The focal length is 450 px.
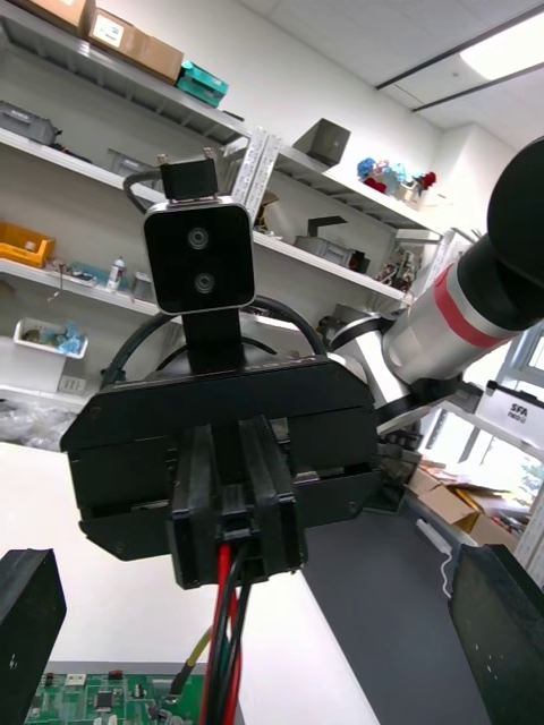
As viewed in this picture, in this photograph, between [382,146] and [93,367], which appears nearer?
[93,367]

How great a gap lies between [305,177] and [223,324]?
297.8cm

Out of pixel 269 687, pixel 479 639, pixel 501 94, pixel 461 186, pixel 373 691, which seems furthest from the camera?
pixel 461 186

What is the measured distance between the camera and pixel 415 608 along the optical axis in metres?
2.072

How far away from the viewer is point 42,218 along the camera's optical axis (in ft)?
8.408

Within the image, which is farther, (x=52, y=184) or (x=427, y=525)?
(x=427, y=525)

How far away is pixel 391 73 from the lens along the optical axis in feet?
10.020

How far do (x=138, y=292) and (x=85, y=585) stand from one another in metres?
2.295

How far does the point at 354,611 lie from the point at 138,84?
8.806 feet

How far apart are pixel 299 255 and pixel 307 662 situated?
2.406m

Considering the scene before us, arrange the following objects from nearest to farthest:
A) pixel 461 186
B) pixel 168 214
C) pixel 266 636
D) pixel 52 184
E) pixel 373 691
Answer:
1. pixel 168 214
2. pixel 266 636
3. pixel 373 691
4. pixel 52 184
5. pixel 461 186

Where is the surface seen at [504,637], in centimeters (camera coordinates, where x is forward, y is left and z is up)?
(8.2, -4.4, -5.2)

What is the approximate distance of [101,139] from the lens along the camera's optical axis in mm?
2597

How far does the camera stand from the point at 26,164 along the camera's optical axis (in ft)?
8.086

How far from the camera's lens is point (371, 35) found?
2.733 meters

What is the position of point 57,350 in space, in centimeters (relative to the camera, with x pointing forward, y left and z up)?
(239.8, 114.2, 5.5)

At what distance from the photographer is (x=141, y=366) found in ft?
9.328

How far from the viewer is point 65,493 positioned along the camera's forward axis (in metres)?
0.755

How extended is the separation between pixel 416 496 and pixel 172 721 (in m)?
3.107

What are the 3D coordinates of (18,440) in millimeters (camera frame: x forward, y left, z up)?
(2369, 1338, -427)

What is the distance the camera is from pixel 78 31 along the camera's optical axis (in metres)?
1.977

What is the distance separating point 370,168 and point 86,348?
87.29 inches

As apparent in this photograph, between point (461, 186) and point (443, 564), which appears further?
point (461, 186)
